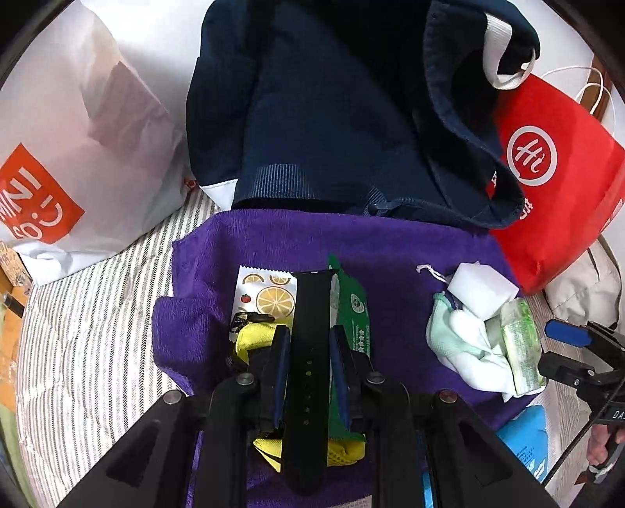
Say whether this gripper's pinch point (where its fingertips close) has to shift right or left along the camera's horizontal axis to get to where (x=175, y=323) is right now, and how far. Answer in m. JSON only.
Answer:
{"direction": "left", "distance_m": 0.077}

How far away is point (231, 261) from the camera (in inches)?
7.01

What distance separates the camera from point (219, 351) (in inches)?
5.01

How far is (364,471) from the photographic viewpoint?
0.360 ft

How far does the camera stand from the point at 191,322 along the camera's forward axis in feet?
0.421

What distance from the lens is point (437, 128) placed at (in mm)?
199

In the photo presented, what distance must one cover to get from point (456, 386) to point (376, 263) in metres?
0.138

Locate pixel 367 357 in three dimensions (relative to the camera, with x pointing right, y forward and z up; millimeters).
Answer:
(24, 93, -36)

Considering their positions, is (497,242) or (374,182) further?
(497,242)

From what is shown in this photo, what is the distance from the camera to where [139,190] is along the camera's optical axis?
0.162 m

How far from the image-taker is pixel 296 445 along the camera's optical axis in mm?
88

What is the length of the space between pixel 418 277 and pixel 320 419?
0.576ft

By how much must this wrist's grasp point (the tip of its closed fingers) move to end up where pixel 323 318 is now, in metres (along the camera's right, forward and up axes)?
(0.008, 0.000, 0.009)

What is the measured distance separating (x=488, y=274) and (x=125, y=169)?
1.075ft

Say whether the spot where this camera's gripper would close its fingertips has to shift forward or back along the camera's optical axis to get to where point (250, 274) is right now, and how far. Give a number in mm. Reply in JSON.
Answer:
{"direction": "forward", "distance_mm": 55}

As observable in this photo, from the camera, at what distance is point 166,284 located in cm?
18.1

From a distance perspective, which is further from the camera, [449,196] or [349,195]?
[449,196]

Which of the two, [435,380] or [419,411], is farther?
[435,380]

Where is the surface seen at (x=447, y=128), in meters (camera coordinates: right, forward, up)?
(0.118, 0.152, 0.121)

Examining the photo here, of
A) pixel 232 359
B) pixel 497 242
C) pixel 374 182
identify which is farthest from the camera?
pixel 497 242

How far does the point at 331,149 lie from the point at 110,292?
0.249m

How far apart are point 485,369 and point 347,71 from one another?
28.6cm

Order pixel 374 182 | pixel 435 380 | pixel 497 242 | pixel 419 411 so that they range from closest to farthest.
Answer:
pixel 419 411
pixel 435 380
pixel 374 182
pixel 497 242

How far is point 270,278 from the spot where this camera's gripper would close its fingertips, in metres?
0.071

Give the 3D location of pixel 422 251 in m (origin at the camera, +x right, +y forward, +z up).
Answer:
(0.119, 0.231, 0.021)

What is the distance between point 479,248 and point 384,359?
19.2cm

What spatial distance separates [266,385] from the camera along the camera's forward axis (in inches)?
2.99
